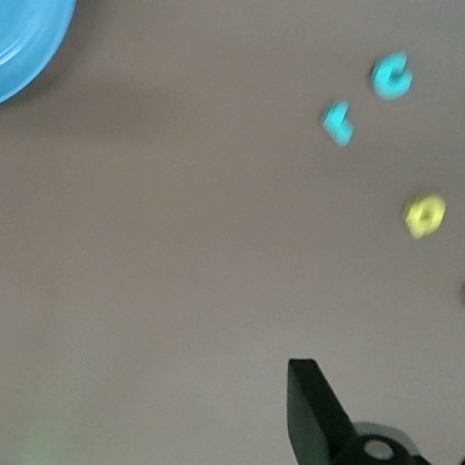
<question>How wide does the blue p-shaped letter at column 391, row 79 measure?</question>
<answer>26 millimeters</answer>
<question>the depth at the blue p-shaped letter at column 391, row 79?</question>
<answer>368 millimeters</answer>
